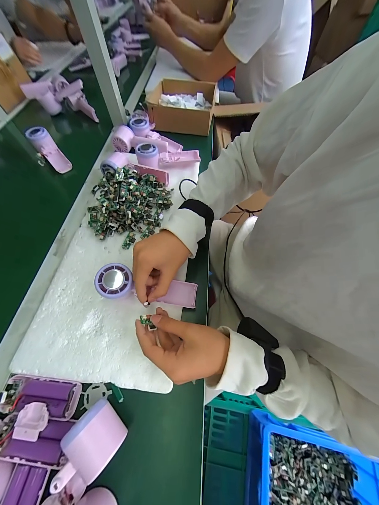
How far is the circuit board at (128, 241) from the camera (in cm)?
36.9
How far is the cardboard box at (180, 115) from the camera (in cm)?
62.3
